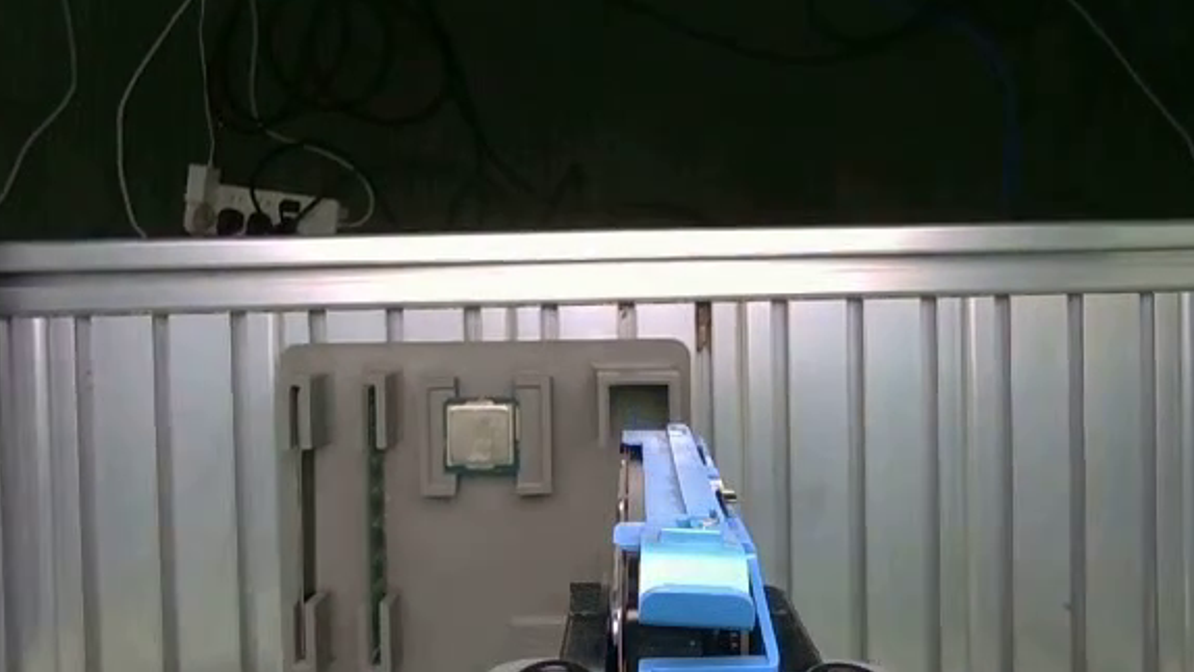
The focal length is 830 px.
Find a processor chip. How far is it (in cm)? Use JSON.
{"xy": [481, 427], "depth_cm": 40.6}
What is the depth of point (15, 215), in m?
1.25
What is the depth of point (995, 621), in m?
0.44
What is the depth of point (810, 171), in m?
1.28
